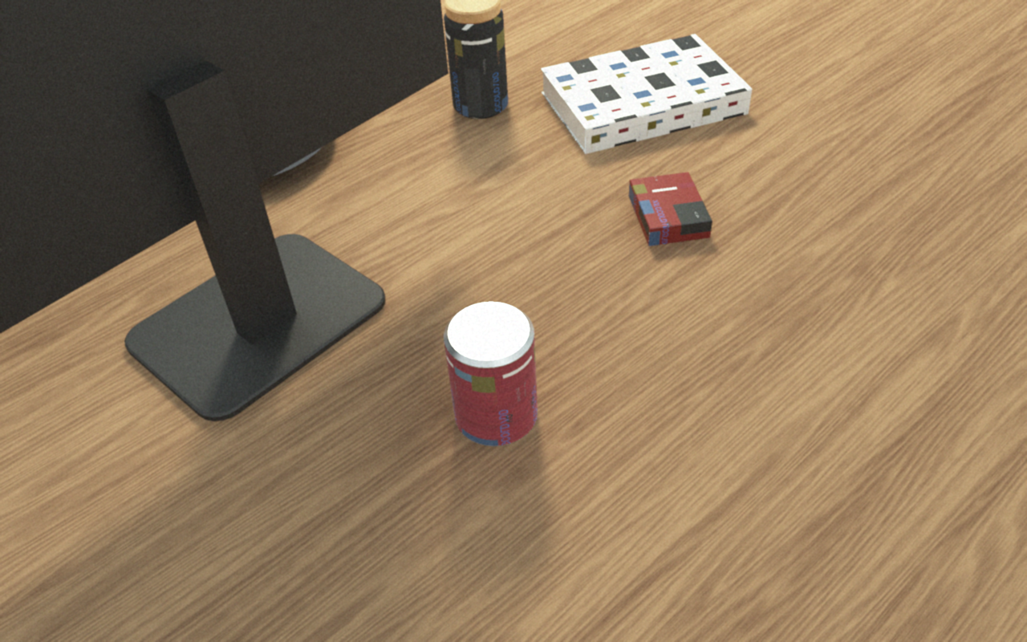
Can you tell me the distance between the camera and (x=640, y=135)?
3.660ft

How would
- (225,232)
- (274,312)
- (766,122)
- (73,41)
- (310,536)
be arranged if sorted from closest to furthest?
(73,41)
(310,536)
(225,232)
(274,312)
(766,122)

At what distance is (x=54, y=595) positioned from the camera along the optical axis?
2.365 feet

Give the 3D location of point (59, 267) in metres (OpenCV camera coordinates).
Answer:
(-0.358, -0.042, 0.729)

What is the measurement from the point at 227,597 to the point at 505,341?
0.961ft

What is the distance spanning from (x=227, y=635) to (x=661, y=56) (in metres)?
0.864

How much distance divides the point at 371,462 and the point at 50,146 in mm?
352

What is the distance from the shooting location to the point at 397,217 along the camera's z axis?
1036 mm

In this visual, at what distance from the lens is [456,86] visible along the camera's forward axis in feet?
3.748

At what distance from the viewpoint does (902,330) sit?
2.885 feet

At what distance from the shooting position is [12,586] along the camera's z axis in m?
0.729

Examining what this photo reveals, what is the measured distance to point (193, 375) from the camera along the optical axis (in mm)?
867

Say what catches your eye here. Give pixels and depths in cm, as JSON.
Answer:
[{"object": "can", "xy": [492, 372], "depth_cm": 73.1}, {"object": "monitor", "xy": [188, 147], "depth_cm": 73.6}]

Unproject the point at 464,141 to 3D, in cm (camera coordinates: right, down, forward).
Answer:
(-6.0, -22.1, 113.6)

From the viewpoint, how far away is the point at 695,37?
1.221 meters

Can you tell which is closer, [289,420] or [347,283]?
[289,420]

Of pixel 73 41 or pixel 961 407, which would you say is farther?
pixel 961 407

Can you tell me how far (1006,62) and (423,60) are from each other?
792mm
